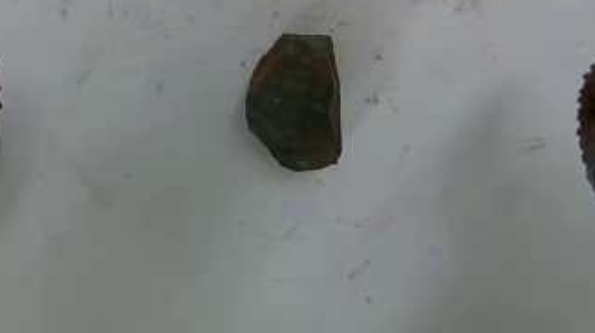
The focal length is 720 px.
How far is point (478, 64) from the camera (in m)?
0.153
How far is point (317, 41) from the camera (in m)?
0.146
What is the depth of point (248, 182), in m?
0.162
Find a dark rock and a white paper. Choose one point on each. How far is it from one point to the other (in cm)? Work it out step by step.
Dark rock: at (293, 88), depth ≈ 13.7 cm
White paper: at (160, 317), depth ≈ 17.3 cm
Offset across the image ≈ 6.2 cm
Depth offset = 17.3 - 13.7 = 3.6 cm
Total distance = √(offset across the image² + depth offset²) = √(6.2² + 3.6²) = 7.2 cm
